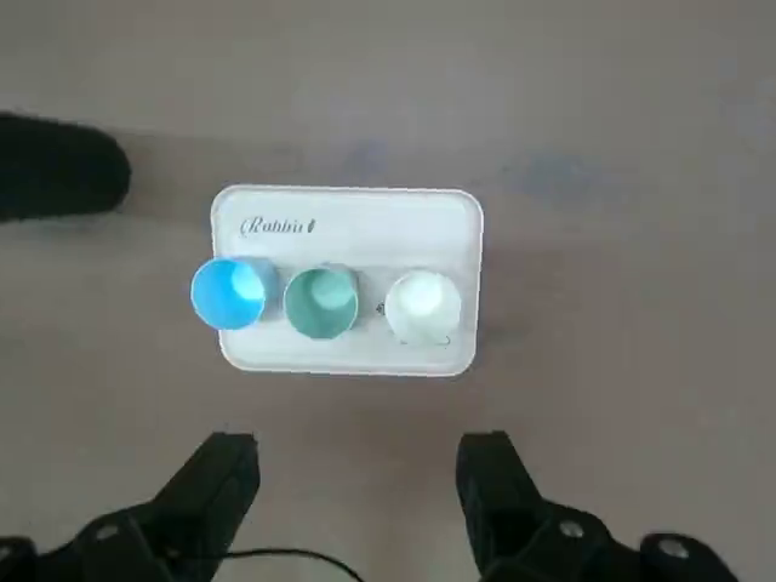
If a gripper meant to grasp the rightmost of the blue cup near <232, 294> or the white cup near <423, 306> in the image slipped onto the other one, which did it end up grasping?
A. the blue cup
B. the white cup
A

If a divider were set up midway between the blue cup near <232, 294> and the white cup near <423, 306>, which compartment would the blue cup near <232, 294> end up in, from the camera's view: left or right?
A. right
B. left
B

